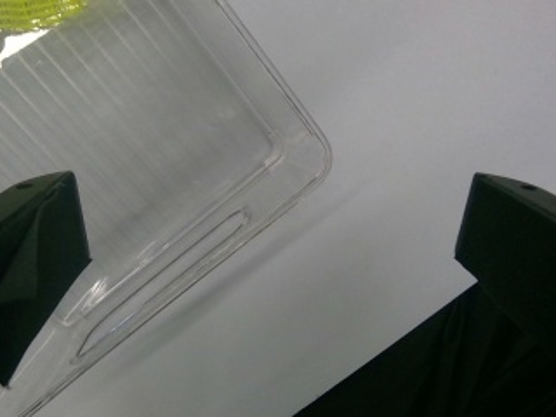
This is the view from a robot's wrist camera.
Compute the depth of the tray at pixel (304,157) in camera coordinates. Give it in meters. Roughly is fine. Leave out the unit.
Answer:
0.20
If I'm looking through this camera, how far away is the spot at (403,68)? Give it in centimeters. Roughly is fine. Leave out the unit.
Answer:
20
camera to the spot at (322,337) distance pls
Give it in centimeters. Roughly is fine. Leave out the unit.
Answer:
22
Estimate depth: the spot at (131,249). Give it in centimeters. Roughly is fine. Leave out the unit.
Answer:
19
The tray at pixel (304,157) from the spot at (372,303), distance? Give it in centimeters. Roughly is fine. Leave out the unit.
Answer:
10
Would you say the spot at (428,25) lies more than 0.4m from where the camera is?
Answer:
No.
